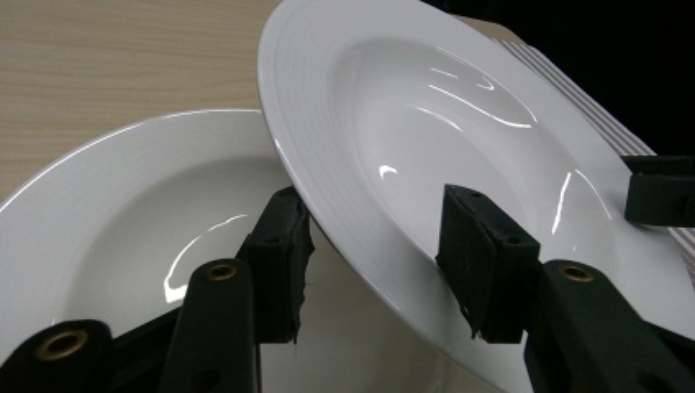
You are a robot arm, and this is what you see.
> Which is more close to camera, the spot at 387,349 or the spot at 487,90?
The spot at 387,349 is the nearer one.
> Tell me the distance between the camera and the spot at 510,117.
I'd estimate 21.3 cm.
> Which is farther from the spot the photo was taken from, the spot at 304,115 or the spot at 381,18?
The spot at 381,18, I'd say.
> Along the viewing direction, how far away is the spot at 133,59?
That's 26.3 cm.
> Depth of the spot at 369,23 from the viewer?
It's 17.3 cm away.
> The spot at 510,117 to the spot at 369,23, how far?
Around 10.3 cm.
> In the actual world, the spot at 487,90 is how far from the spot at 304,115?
Straight line: 14.7 cm.
